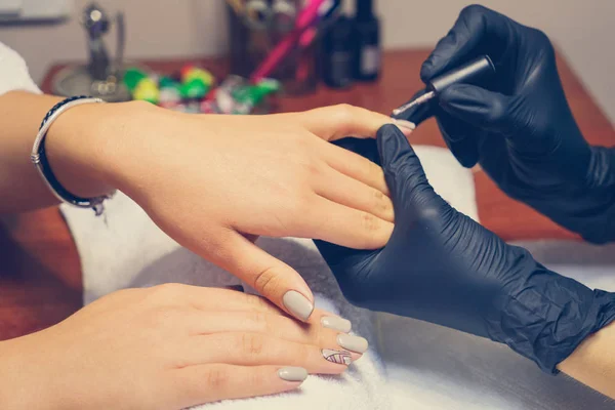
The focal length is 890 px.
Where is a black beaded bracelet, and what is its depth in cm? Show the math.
Position in the image: (44, 162)
Endpoints: (53, 106), (71, 204)
Size in the image = √((71 - 53)² + (204 - 106)²) = 100 px
True size ≈ 5.3 cm
Distance from the camera = focal length · true size / size in the image = 890 · 5.3 / 100 = 47.2 cm
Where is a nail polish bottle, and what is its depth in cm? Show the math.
Position in the image: (337, 54)
Endpoints: (336, 87), (339, 17)
Size in the image = √((339 - 336)² + (87 - 17)²) = 70 px
True size ≈ 5.4 cm
Distance from the camera = focal length · true size / size in the image = 890 · 5.4 / 70 = 68.7 cm
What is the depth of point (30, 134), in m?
0.48
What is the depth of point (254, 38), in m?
0.70
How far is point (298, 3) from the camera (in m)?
0.66
